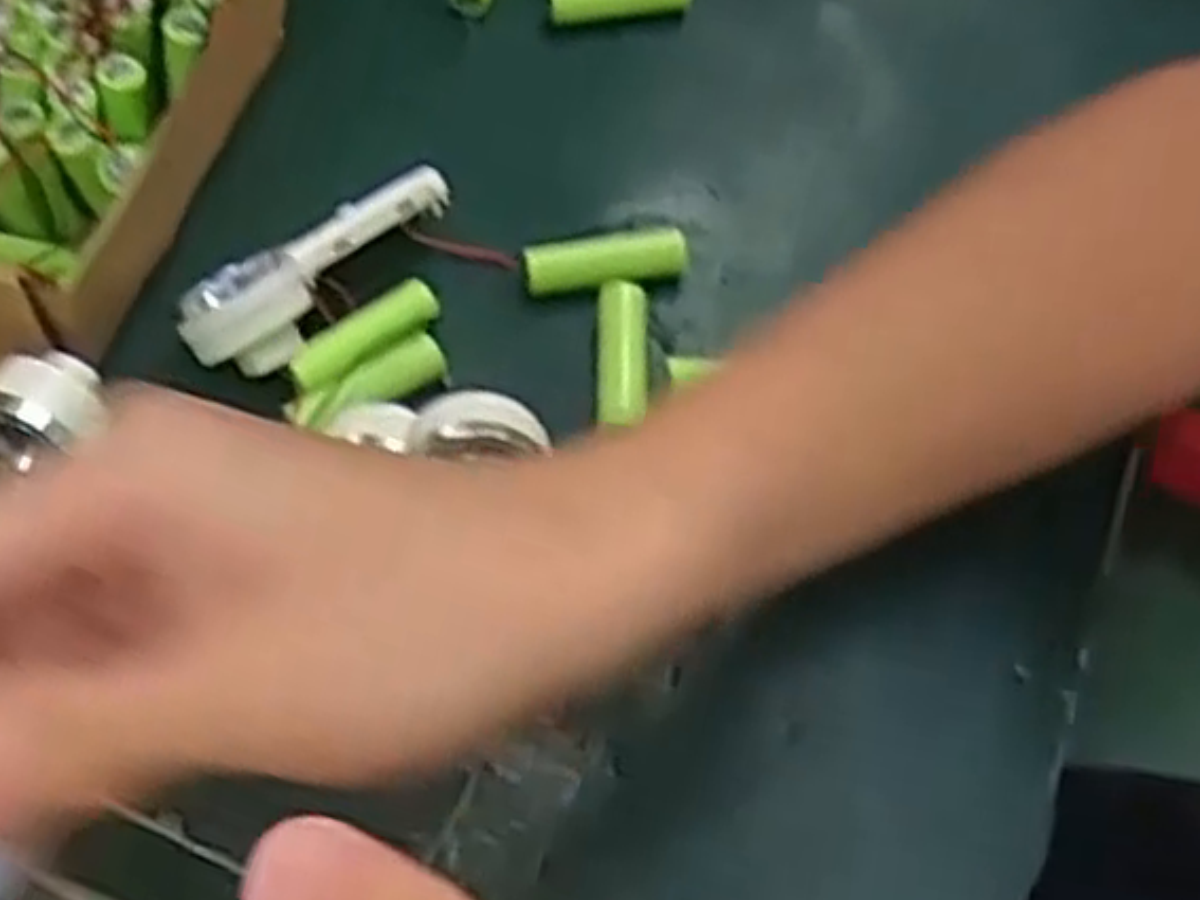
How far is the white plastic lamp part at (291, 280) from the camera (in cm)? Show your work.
Edge pixels: (186, 348), (449, 192)
True size ≈ 9.3 cm
Apparent size = sqrt((449 - 186)^2 + (348 - 192)^2) = 306 px
Focal length ≈ 1460 px
Distance = focal length * true size / apparent size = 1460 * 9.3 / 306 = 44.4 cm
